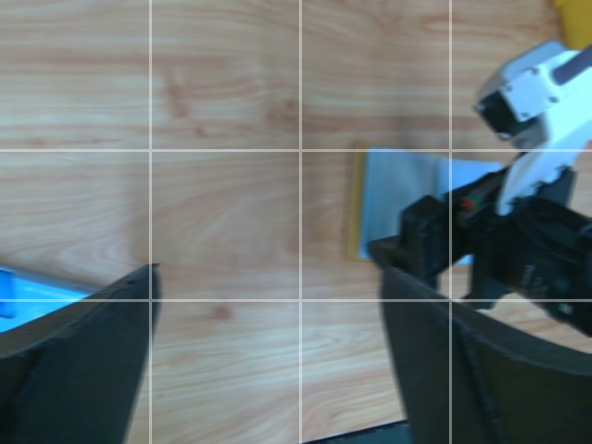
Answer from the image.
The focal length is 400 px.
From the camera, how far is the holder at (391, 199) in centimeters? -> 34.9
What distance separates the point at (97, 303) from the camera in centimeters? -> 9.8
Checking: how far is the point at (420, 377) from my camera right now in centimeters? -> 11.0
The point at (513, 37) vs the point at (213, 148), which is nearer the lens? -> point at (213, 148)
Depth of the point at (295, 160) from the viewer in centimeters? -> 33.1
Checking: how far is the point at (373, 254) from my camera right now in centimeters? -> 32.1
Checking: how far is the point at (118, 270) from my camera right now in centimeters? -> 28.3
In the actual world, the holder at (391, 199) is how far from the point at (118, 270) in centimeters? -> 22.8
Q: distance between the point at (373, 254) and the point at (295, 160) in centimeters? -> 9.9
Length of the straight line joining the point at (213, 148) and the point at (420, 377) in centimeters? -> 24.3
